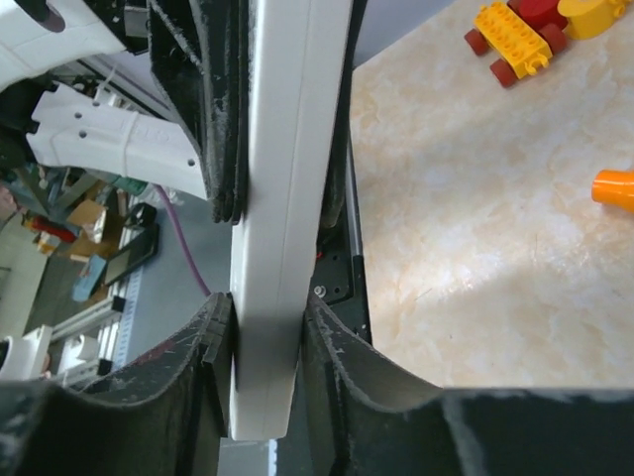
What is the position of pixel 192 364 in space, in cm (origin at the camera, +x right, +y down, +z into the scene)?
(-2.5, 2.5, 8.2)

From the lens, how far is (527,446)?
0.106 ft

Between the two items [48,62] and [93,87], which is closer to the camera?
[48,62]

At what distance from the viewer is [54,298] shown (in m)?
3.622

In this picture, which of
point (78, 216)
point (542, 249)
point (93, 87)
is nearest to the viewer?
point (542, 249)

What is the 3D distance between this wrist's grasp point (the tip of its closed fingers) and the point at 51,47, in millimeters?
255

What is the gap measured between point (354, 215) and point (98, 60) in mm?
472

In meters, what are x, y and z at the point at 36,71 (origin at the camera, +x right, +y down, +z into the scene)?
(-0.206, -0.122, 0.294)

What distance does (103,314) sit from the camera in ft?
2.579

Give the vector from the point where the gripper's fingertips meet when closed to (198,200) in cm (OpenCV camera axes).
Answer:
(-19.9, -8.9, 62.0)

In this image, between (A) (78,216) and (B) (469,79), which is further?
(A) (78,216)

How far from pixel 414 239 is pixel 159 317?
0.457 meters

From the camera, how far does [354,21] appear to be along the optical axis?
0.350 feet

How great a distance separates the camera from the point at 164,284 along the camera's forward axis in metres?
0.727

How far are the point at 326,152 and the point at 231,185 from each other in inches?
0.94

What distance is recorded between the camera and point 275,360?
119 millimetres

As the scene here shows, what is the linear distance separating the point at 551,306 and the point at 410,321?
4.60 inches

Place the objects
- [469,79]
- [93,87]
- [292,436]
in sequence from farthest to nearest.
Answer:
[93,87] > [469,79] > [292,436]

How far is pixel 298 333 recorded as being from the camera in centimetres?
11.8

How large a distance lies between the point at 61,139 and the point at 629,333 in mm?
466

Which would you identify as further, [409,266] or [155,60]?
[409,266]

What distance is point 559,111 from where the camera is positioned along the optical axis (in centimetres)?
40.3

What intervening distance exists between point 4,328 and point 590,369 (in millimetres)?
4910

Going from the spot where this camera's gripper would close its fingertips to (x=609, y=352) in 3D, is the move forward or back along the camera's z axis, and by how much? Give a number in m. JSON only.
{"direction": "forward", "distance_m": 0.161}

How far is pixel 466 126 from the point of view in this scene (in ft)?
1.513

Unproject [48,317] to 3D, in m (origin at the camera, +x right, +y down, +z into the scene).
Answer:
(-2.383, 0.707, 3.567)

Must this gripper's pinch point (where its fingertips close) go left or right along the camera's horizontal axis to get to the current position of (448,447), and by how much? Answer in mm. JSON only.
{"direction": "right", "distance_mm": 28}
